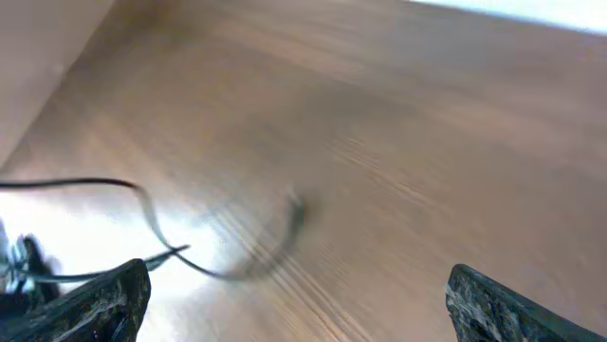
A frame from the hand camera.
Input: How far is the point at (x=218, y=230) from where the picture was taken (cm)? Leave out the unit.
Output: 45.5
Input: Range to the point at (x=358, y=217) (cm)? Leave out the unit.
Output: 36.6
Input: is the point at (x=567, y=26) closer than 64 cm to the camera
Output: Yes
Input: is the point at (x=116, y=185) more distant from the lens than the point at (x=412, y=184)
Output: Yes
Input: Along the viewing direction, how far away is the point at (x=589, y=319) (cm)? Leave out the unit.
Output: 25.0
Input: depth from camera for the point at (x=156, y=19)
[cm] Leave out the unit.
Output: 76.5
